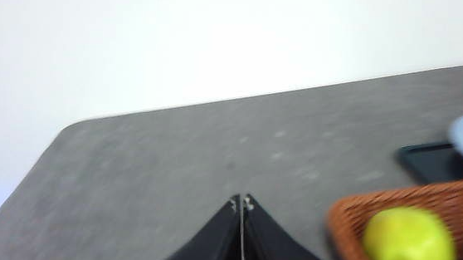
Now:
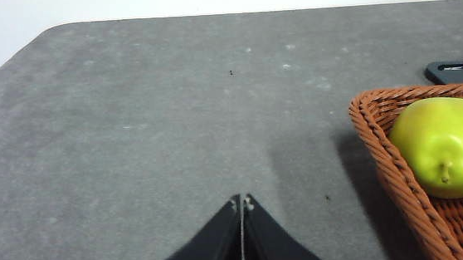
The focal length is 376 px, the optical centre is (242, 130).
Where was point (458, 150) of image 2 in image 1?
out of view
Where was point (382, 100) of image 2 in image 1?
[355, 206]
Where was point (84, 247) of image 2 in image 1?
out of view
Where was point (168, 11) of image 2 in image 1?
[171, 102]
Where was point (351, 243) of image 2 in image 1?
out of view
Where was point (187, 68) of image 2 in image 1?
[191, 163]
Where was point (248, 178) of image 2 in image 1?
out of view
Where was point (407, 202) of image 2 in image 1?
out of view
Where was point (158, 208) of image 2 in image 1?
out of view
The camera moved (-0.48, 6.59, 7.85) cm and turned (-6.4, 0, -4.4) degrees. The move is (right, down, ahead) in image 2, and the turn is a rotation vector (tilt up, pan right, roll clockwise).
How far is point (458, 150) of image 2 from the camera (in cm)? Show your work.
In image 1: out of view, so can't triangulate
Estimated depth ~ 23.2 cm
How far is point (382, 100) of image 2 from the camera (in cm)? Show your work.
In image 1: (355, 206)
Lens distortion: small
With the camera's turn undone = (355, 206) rotated by (6.4, 0, 4.4) degrees = (349, 171)
Shift in y = 171 - 100 = 71 px
Pixels from centre = 171 - 130 = 41 px
Depth = (focal length * move down - pixels from centre * move ahead) / shift = (376 * 6.59 - 41 * 7.85) / 71 = (2477.84 - 321.85) / 71 = 2155.99 / 71 = 30.4 cm
